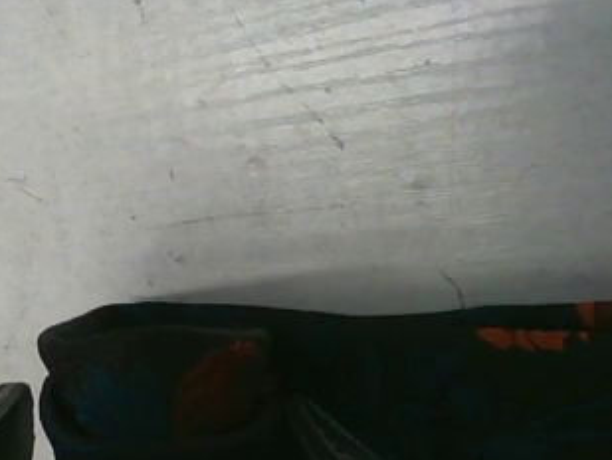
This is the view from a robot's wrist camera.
[INFO] estimated depth of the spot at column 246, row 151: 15 cm
[INFO] distance from camera to the spot at column 306, row 365: 14 cm
[INFO] closer one (the spot at column 195, row 413, the spot at column 575, row 137): the spot at column 195, row 413
[INFO] the spot at column 575, row 137 to the spot at column 343, row 110 straight line: 4 cm
[INFO] nearer item, the spot at column 343, row 110 vs the spot at column 208, row 365: the spot at column 208, row 365
